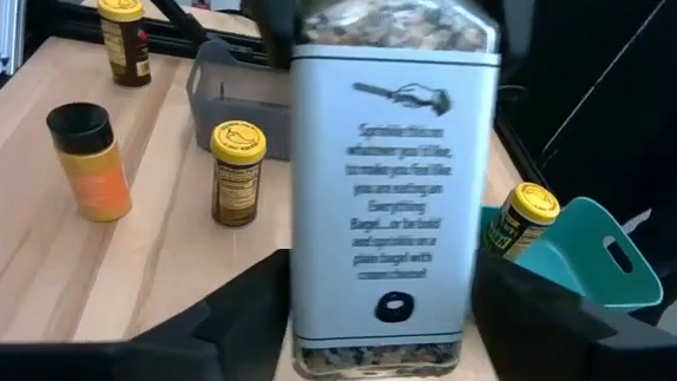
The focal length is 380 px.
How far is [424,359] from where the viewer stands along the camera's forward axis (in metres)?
0.087

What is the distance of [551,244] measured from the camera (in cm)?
49.1

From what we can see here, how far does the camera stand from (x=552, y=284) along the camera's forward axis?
3.12 inches

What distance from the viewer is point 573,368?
6.1cm

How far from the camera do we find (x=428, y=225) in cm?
7.9

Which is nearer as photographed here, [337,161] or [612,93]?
[337,161]

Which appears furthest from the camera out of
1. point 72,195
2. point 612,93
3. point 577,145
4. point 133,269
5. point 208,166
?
point 577,145

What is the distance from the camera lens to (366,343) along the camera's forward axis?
0.277 ft

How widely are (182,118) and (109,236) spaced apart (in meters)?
0.198

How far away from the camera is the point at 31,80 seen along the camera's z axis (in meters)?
0.490

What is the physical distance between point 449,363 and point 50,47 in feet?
2.228

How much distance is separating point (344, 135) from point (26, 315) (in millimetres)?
358

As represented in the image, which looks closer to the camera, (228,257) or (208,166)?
(228,257)

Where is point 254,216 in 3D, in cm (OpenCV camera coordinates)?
(-9.1, 2.8, 41.3)

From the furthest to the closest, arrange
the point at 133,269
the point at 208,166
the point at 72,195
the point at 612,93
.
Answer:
the point at 612,93 > the point at 208,166 > the point at 72,195 > the point at 133,269

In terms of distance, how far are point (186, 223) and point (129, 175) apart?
0.093 m

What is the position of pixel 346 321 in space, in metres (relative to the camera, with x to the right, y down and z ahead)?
(0.002, 0.029, 0.083)

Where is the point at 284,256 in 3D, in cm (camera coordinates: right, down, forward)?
(-1.4, 1.7, 9.9)

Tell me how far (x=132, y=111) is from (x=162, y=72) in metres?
0.103

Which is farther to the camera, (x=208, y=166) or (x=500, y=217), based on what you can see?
(x=208, y=166)

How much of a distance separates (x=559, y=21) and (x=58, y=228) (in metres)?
1.435

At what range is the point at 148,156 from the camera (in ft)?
1.468

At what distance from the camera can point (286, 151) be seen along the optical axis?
1.587 feet
